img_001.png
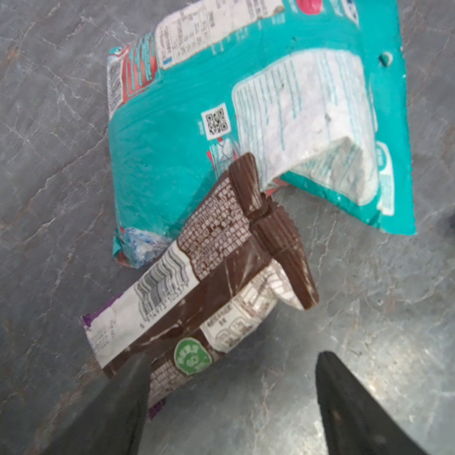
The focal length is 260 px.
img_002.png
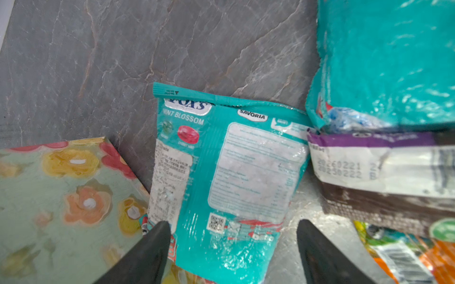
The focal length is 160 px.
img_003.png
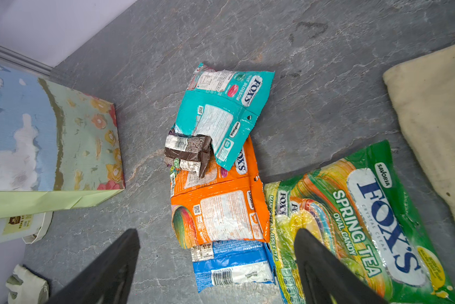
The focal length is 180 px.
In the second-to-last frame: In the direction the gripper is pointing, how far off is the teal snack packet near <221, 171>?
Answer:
The teal snack packet near <221, 171> is 30 millimeters ahead.
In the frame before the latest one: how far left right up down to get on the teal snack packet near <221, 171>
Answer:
I'd say 5 millimeters left and 18 millimeters up.
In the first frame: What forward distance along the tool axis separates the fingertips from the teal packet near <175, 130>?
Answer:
The teal packet near <175, 130> is 64 millimeters ahead.
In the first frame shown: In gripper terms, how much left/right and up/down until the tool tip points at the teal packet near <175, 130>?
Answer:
Adjust 23 millimeters left and 71 millimeters up.
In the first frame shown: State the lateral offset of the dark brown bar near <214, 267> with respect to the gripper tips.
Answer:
It's 4 millimeters left.
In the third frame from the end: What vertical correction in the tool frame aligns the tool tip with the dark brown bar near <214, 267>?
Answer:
I'd say 31 millimeters up.
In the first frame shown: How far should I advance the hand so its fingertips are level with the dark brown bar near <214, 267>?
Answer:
About 18 millimeters.
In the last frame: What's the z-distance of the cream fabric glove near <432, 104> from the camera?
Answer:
182 millimeters from the camera.
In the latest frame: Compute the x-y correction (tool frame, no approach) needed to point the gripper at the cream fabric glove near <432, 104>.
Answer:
218 millimeters right and 30 millimeters up.
